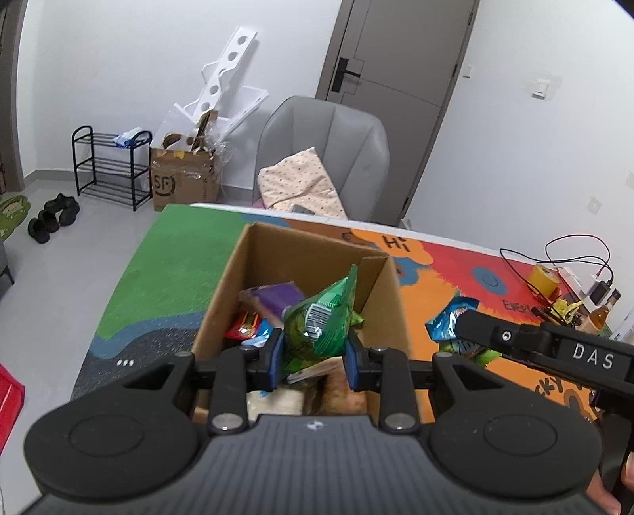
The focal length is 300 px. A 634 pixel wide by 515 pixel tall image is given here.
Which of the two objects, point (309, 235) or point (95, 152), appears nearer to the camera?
point (309, 235)

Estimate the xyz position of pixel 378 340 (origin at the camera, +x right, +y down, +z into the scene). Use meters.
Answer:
(0.064, 0.075, 0.284)

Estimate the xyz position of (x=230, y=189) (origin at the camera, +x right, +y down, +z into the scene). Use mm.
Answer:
(-574, -524, 1935)

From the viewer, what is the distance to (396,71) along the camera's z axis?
5.078ft

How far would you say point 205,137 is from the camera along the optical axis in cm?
149.8

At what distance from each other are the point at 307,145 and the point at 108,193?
161.2 cm

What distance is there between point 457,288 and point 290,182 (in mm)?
691

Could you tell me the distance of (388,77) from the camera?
157.3 cm

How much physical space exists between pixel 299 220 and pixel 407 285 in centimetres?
22.5

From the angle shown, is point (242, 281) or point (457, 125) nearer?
point (242, 281)

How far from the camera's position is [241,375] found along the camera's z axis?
82 mm

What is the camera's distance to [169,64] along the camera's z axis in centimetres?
138.3

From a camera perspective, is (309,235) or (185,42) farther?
(185,42)

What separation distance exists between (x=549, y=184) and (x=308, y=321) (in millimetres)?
1276

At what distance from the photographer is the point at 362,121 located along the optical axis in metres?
0.995

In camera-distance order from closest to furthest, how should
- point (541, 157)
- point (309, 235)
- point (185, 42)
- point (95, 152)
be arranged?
point (309, 235)
point (541, 157)
point (185, 42)
point (95, 152)

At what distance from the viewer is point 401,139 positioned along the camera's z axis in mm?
1848

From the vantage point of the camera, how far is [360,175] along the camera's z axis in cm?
102.4

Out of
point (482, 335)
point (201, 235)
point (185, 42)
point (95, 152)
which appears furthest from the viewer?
point (95, 152)

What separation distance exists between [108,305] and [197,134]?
1513 millimetres

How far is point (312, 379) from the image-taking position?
0.228 metres

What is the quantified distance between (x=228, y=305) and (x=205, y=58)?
72.72 inches

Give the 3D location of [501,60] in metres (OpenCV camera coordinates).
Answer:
(1.043, -1.142, 1.097)
